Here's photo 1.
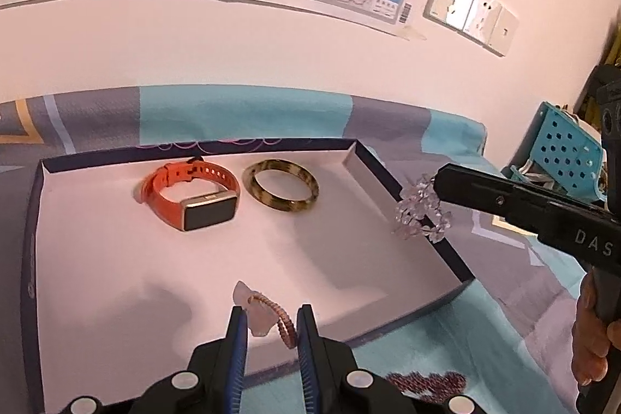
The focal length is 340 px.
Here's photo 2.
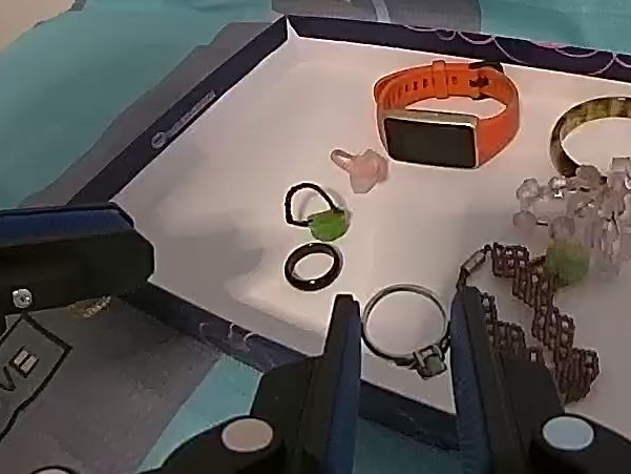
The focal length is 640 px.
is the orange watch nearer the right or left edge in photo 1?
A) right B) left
B)
